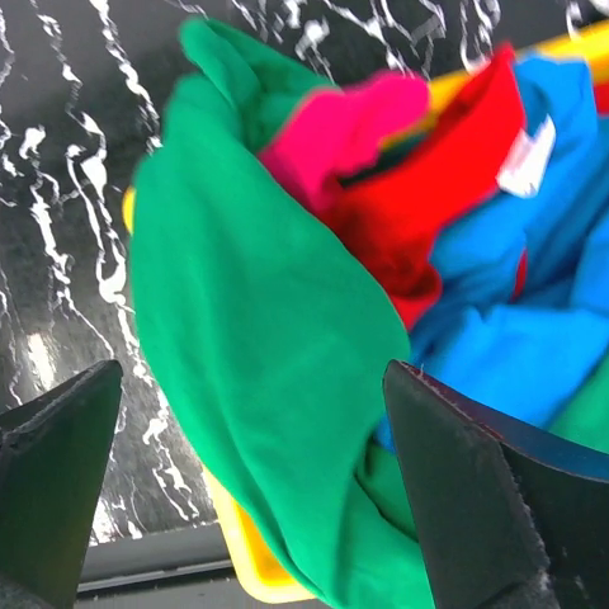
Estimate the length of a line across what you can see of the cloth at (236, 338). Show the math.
Real span: about 10.7 cm
Edge pixels: (151, 366), (382, 292)
Span in the image = sqrt((382 - 151)^2 + (366 - 292)^2) = 243 px
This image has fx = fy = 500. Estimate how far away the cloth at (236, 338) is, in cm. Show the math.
Depth = focal length * real span / span in the image = 500 * 10.7 / 243 = 22.0 cm
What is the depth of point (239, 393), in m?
0.201
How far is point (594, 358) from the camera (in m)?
0.215
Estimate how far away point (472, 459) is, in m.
0.091
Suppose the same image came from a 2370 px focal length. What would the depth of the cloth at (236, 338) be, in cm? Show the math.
Depth = focal length * real span / span in the image = 2370 * 10.7 / 243 = 104.4 cm
